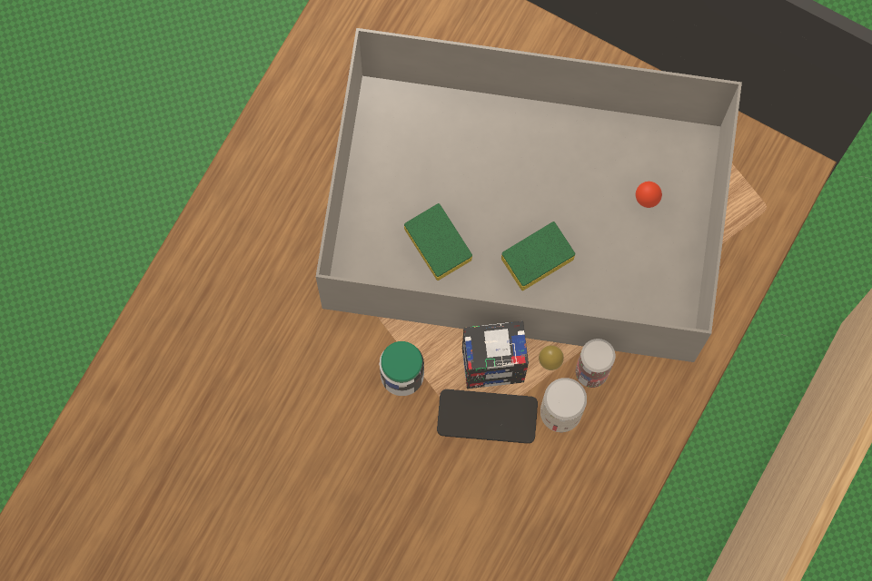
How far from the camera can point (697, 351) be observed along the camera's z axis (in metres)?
3.46

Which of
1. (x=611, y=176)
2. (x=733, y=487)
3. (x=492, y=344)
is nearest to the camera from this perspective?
(x=492, y=344)

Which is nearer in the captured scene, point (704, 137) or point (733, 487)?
point (704, 137)

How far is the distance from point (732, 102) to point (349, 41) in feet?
2.12

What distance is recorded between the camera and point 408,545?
11.388 feet

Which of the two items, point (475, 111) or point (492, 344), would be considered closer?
point (492, 344)

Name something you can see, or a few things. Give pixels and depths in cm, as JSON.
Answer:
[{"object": "box", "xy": [494, 354], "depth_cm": 337.8}, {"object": "jar", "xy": [401, 369], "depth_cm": 341.7}]

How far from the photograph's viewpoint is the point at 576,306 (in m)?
3.56

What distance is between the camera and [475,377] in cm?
343.7

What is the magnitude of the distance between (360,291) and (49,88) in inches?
55.15

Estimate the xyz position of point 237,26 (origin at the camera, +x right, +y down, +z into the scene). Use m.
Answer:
(-0.410, -0.545, 4.584)

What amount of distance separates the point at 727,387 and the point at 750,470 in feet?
0.57

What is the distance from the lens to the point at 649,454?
3505mm

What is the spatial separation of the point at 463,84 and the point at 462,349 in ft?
1.44

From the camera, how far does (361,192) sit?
11.801 feet

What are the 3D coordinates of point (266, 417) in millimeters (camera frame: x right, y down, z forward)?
(-268, 201, 3516)

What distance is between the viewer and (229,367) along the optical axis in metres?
3.53

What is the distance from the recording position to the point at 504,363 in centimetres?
337.5
